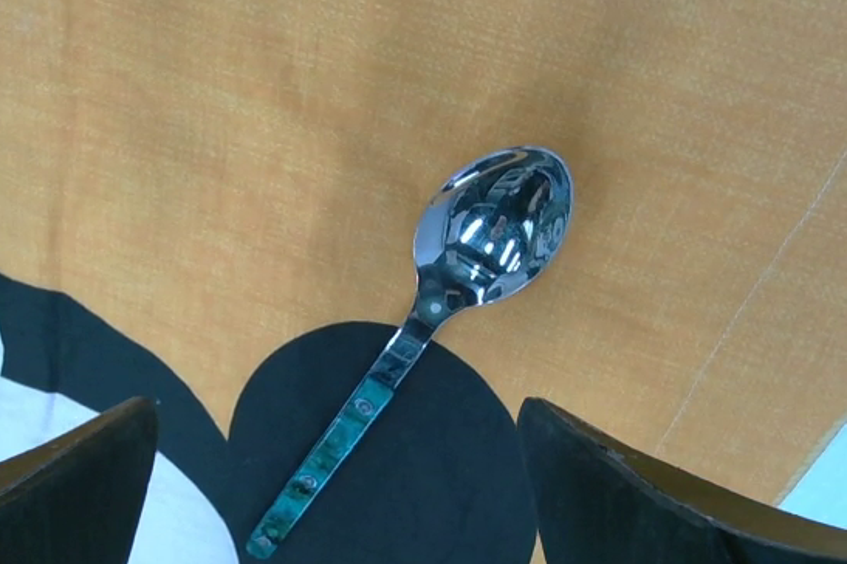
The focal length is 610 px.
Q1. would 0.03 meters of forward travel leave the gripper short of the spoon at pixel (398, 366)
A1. Yes

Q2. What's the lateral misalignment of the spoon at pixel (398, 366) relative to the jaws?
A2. 0.021 meters to the right

